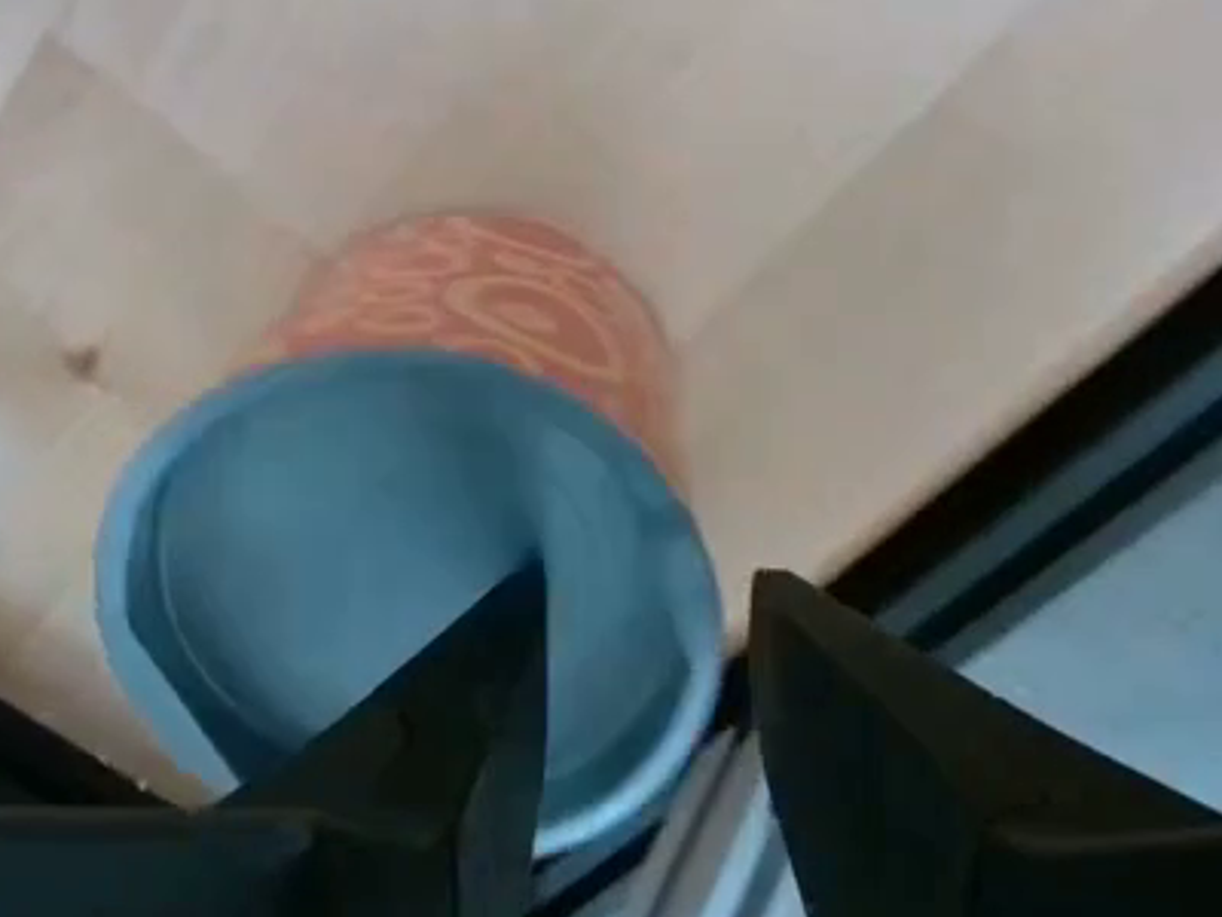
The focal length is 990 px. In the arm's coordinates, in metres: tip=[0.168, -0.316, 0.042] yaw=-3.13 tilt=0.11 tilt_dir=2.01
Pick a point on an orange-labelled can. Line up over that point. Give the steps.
Orange-labelled can: pixel (453, 456)
Going straight down, the gripper lands at: (644, 606)
Gap right in the image ≈ -0.020 m
Gap up in the image ≈ 0.017 m
Image right, in the arm's axes = (cos(yaw), sin(yaw)) = (cos(-3.13), sin(-3.13)) = (-1.000, -0.012)
Image up, in the arm's axes = (-sin(yaw), cos(yaw)) = (0.012, -1.000)
Move = gap right × image right + gap up × image up = -0.020 × (-1.000, -0.012) + 0.017 × (0.012, -1.000) = (0.020, -0.017) m
New position = tip + move = (0.168, -0.316) + (0.020, -0.017) = (0.188, -0.333) m
Length of the move = √(0.020² + (-0.017)²) = 0.026 m
Lined up already (within 0.02 m)? 0.026 ≥ 0.02, so no
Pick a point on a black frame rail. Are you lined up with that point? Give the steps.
Black frame rail: pixel (1095, 456)
Going straight down, the gripper lands at: (644, 606)
Gap right in the image ≈ 0.077 m
Gap up in the image ≈ -0.006 m, ignoring height (the point only appears above the landing spot because of the viewpoint)
Image right, in the arm's axes = (cos(yaw), sin(yaw)) = (cos(-3.13), sin(-3.13)) = (-1.000, -0.012)
Image up, in the arm's axes = (-sin(yaw), cos(yaw)) = (0.012, -1.000)
Move = gap right × image right + gap up × image up = 0.077 × (-1.000, -0.012) + (-0.006) × (0.012, -1.000) = (-0.077, 0.005) m
New position = tip + move = (0.168, -0.316) + (-0.077, 0.005) = (0.091, -0.311) m
Length of the move = √((-0.077)² + 0.005²) = 0.077 m
Lined up (within 0.02 m)? 0.077 ≥ 0.02, so no
